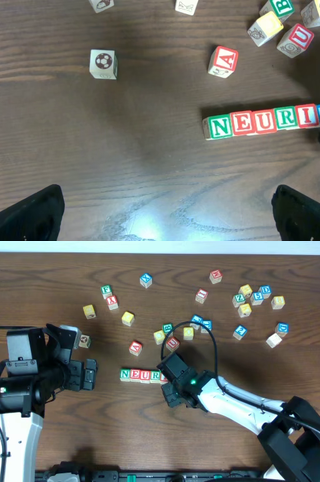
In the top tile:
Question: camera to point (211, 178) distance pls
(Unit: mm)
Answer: 295 millimetres

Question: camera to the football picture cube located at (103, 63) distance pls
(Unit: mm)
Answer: 276 millimetres

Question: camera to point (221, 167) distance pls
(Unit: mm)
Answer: 298 millimetres

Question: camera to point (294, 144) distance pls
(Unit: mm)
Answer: 306 millimetres

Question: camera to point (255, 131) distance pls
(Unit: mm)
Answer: 273 millimetres

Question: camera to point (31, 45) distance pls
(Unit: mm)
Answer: 307 millimetres

